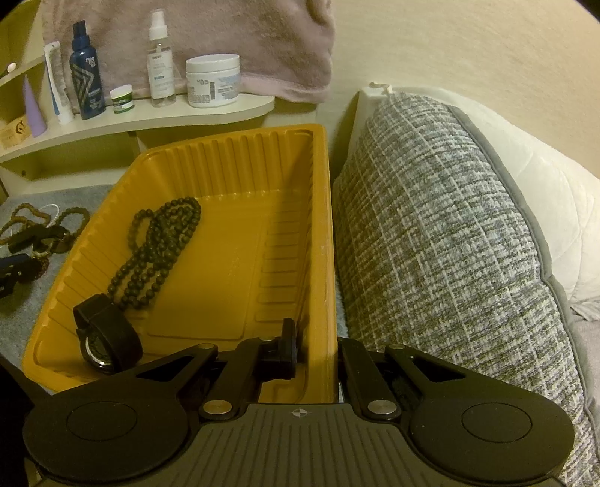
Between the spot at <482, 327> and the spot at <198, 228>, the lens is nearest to the spot at <482, 327>.
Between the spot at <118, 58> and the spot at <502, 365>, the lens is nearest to the spot at <502, 365>.
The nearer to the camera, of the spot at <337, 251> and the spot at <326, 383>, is the spot at <326, 383>.
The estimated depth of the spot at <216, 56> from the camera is 0.258 m.
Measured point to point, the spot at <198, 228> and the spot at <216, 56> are 0.209 m apart.
